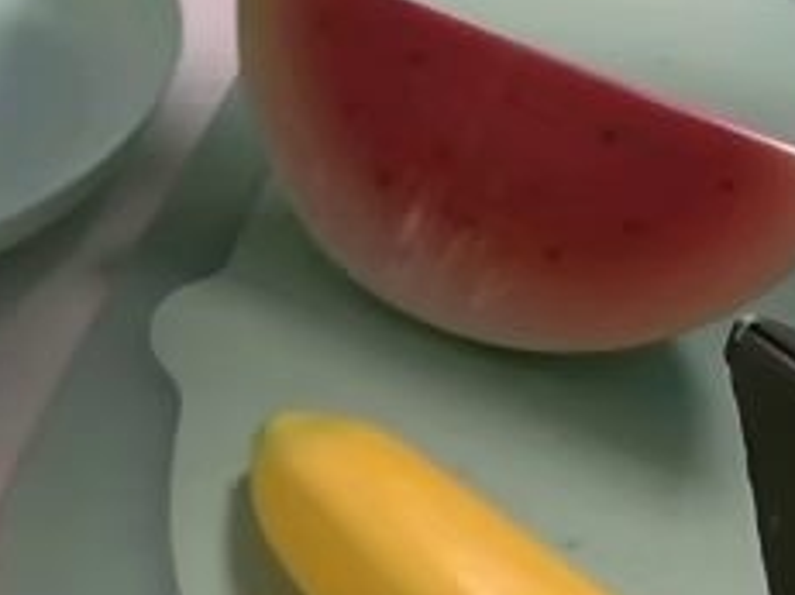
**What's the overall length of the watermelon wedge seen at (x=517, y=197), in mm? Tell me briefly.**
Measured end to end, the watermelon wedge seen at (x=517, y=197) is approximately 114 millimetres.

